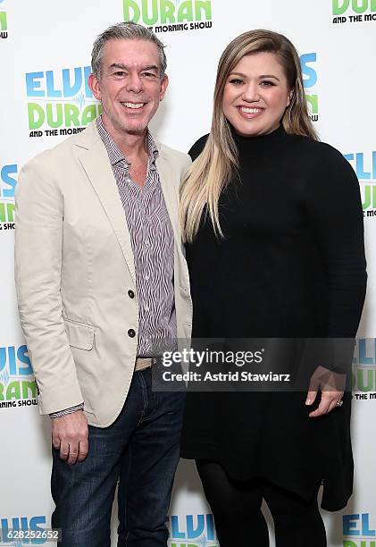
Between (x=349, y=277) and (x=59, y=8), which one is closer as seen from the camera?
(x=349, y=277)

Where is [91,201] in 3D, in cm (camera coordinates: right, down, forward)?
(-23, -17, 158)

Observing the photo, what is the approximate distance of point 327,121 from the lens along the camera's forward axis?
2172 mm

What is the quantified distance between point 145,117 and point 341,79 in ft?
2.72

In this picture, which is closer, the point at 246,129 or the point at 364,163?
the point at 246,129

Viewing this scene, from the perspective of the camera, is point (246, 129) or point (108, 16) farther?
point (108, 16)

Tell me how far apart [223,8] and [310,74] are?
0.35 meters

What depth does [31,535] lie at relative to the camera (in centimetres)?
235

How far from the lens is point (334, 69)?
215 centimetres

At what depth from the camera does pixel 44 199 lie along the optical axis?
5.02 ft

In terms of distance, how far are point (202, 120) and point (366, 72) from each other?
557mm

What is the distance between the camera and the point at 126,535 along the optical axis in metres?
1.90

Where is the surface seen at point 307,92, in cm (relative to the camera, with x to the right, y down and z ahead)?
(39, -59, 215)

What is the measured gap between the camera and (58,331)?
1562mm

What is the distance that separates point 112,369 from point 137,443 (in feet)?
0.96

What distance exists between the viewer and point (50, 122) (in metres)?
2.18

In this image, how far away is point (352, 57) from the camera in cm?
214

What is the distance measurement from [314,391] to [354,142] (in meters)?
0.94

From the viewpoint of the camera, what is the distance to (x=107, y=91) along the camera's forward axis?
5.40ft

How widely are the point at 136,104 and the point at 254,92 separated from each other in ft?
0.97

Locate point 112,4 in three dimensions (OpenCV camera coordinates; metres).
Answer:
(-0.24, -0.86, 2.12)
